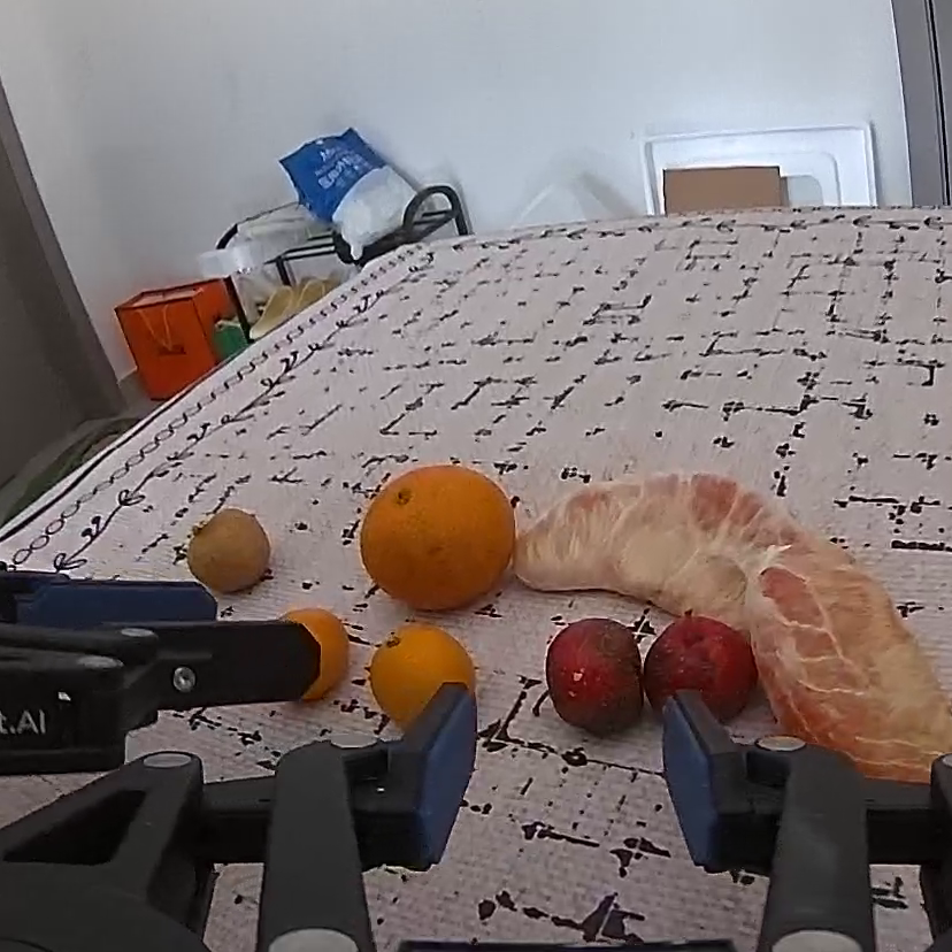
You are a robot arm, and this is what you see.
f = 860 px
### Measure the width of the red fruit at (590,666) from the image.
20 millimetres

### How far are the small round brown fruit at (227,552) and the red fruit at (590,666) from each other?
137 millimetres

